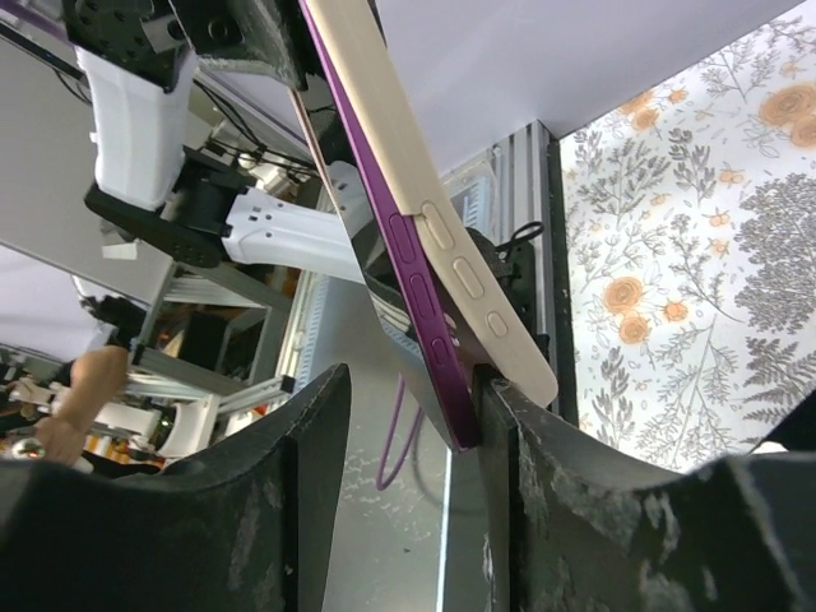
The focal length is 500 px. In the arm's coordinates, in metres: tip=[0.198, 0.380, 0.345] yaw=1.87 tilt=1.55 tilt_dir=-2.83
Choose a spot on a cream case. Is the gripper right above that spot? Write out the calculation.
Cream case: pixel (459, 274)
Spot straight below the gripper: (739, 559)
Gap right in the image ≈ 0.040 m (measured in the arm's xy plane; from this camera angle, the point appears left of the landing spot)
Gap up in the image ≈ 0.000 m
Image right, in the arm's axes = (cos(yaw), sin(yaw)) = (cos(1.87), sin(1.87)) = (-0.295, 0.956)
Image up, in the arm's axes = (-sin(yaw), cos(yaw)) = (-0.956, -0.295)
Move = gap right × image right + gap up × image up = 0.040 × (-0.295, 0.956) + 0.000 × (-0.956, -0.295) = (-0.012, 0.038) m
Target = tip + move = (0.198, 0.380) + (-0.012, 0.038) = (0.186, 0.418) m
Distance to move = √((-0.012)² + 0.038²) = 0.040 m
Lined up (within 0.02 m)? 0.040 ≥ 0.02, so no
